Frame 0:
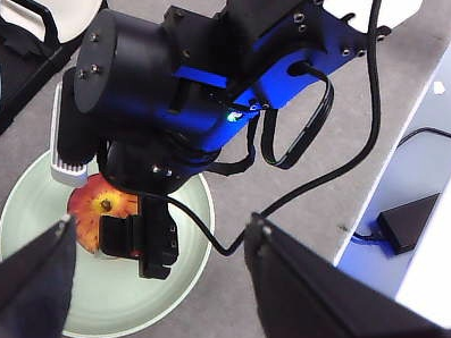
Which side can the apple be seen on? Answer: Left.
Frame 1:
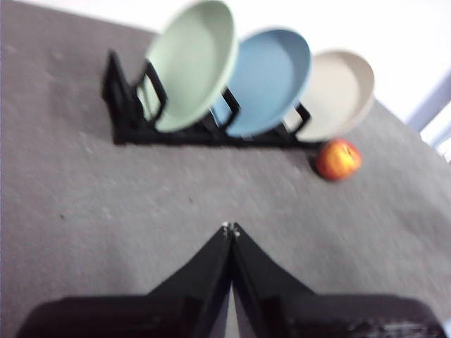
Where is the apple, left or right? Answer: Right.
